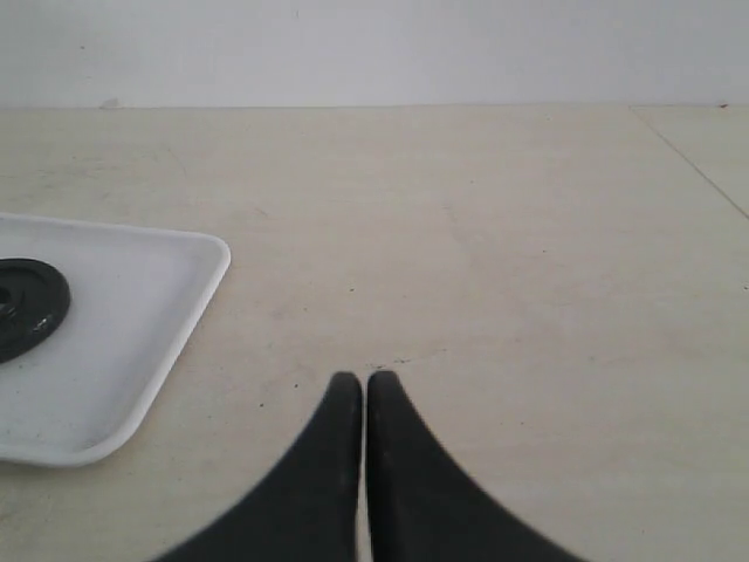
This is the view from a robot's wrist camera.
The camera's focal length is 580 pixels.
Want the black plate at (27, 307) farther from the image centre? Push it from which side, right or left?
Right.
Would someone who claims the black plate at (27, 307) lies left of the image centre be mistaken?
No.
